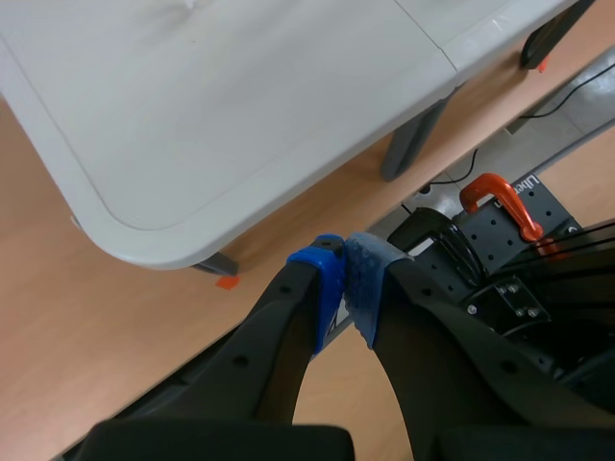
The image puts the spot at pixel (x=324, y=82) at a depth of 0.26 metres.
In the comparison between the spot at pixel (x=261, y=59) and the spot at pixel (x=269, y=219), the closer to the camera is the spot at pixel (x=261, y=59).
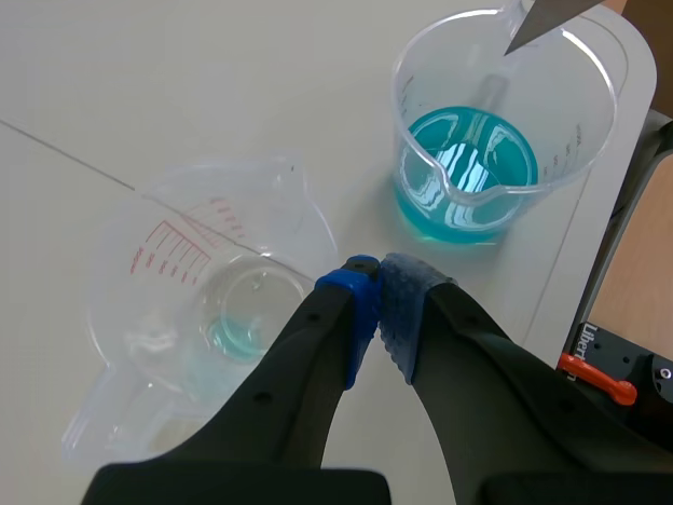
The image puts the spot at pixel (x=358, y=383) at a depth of 0.22 metres.
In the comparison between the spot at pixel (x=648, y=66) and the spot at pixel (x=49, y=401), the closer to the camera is the spot at pixel (x=49, y=401).
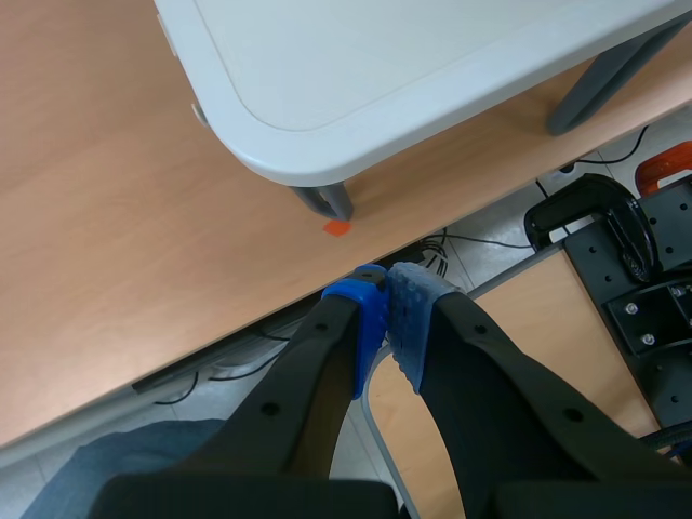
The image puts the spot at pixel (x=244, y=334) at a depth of 0.62 metres.
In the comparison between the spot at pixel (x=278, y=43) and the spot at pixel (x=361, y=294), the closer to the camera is the spot at pixel (x=361, y=294).
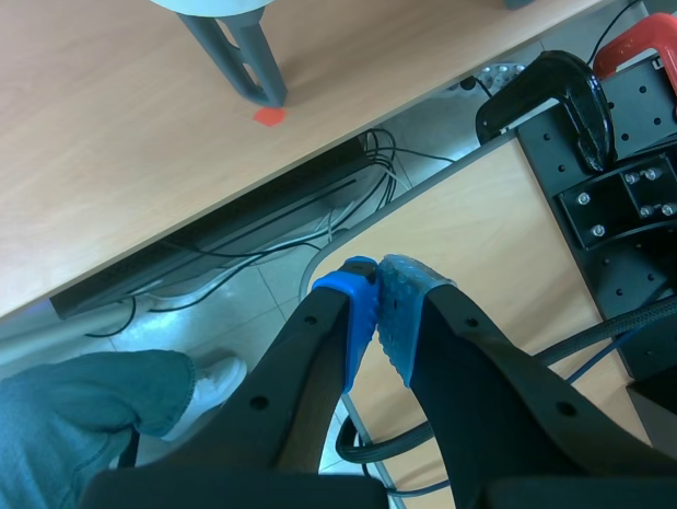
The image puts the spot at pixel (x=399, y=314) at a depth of 0.12 metres.
